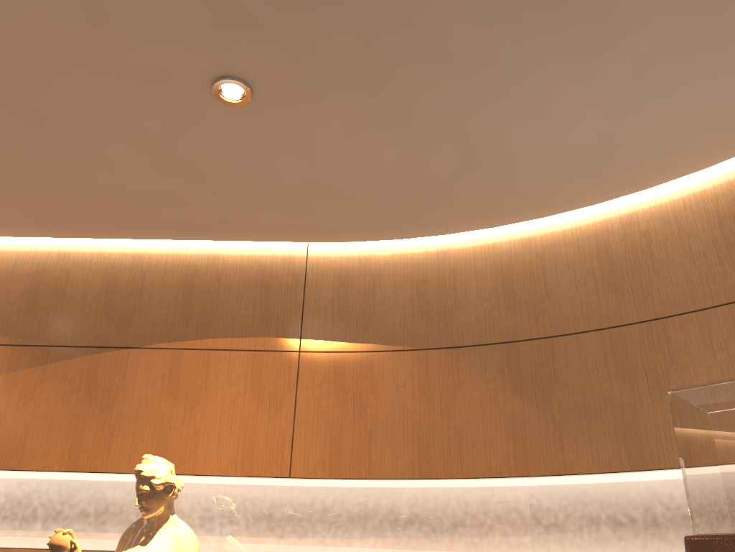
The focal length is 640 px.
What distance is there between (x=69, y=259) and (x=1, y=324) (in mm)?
571

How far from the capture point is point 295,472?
3.59 meters

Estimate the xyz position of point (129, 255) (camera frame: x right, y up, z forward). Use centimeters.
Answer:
(-158, 14, 422)

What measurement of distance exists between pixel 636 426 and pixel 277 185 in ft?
7.40

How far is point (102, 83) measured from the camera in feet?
9.40

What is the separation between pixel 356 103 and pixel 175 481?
192 centimetres

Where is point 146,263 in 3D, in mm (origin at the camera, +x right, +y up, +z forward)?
(-1458, 83, 4191)

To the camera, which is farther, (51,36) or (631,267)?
(631,267)

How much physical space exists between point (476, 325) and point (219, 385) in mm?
1573

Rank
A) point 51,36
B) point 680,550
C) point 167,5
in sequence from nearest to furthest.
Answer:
point 167,5 < point 51,36 < point 680,550

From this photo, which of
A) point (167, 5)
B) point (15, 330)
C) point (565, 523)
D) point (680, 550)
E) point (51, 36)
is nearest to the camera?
point (167, 5)

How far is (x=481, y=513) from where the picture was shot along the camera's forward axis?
131 inches

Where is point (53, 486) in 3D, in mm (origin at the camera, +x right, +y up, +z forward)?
(-1767, -1181, 3581)

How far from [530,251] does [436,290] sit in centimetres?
61

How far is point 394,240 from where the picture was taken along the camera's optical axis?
4178mm

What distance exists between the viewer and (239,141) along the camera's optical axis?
321 centimetres

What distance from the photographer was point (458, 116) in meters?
2.99

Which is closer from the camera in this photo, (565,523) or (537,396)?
(565,523)

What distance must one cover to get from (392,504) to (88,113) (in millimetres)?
2534

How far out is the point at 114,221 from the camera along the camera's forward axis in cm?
396

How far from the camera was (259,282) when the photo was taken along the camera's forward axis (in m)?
4.12

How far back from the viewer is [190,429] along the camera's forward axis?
12.2 feet

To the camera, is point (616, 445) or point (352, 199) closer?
point (616, 445)
